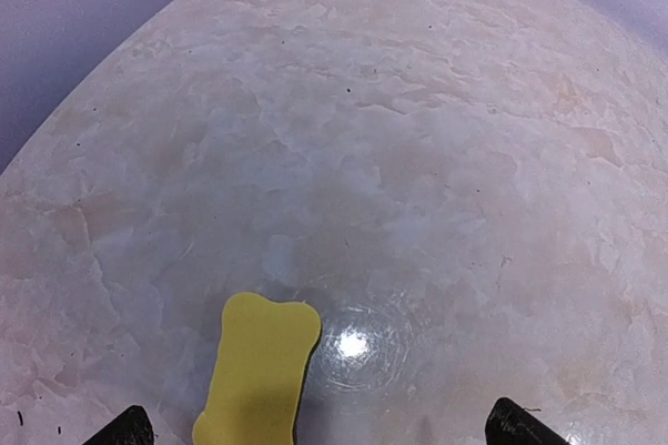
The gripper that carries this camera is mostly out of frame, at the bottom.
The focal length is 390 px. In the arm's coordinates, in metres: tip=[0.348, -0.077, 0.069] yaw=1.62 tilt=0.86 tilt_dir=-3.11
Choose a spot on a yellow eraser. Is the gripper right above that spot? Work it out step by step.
Yellow eraser: at (244, 425)
Where the gripper would land: (316, 416)
Error right in the picture ≈ -0.027 m
Error up in the picture ≈ -0.003 m
Picture right, in the arm's axes = (cos(yaw), sin(yaw)) = (cos(1.62), sin(1.62)) = (-0.049, 0.999)
Picture up, in the arm's axes = (-sin(yaw), cos(yaw)) = (-0.999, -0.049)
Move = error right * picture right + error up * picture up = -0.027 * (-0.049, 0.999) + (-0.003) * (-0.999, -0.049) = (0.004, -0.027) m
Goal = tip + move = (0.348, -0.077) + (0.004, -0.027) = (0.352, -0.104) m
Length of the move = sqrt(0.004^2 + (-0.027)^2) = 0.027 m
Lined up (within 0.02 m)? 0.027 >= 0.02, so no
